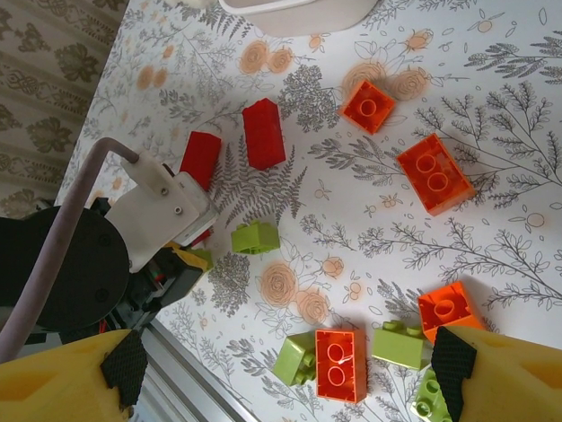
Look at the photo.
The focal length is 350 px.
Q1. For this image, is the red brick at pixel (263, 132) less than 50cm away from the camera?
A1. yes

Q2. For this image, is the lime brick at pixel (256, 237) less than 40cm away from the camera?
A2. yes

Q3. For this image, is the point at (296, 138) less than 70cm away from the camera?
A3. yes

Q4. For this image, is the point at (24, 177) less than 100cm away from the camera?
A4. yes

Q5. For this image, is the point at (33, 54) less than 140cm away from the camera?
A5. yes

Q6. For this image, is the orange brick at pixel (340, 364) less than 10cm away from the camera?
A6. no

